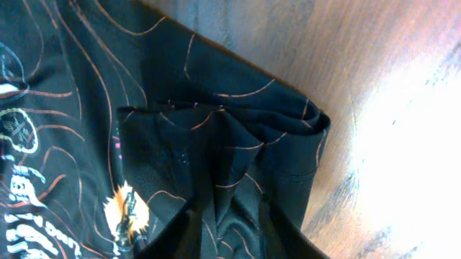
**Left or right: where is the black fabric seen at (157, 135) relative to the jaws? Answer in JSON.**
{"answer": "left"}

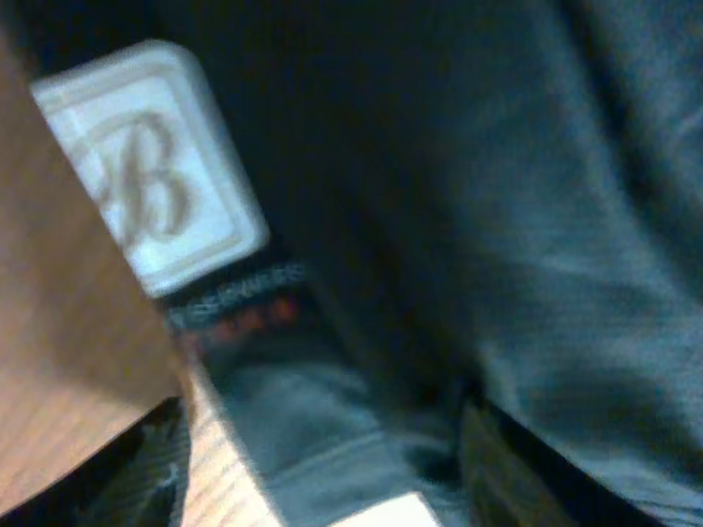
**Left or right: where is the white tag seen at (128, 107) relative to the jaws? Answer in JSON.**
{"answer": "left"}

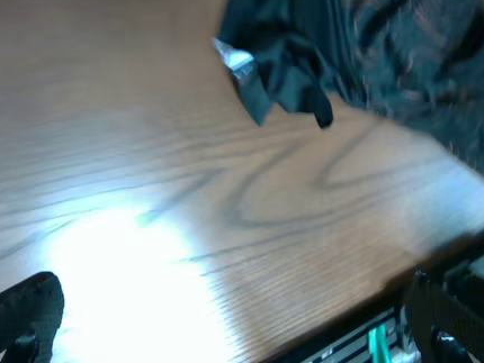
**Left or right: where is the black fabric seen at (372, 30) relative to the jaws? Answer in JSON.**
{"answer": "right"}

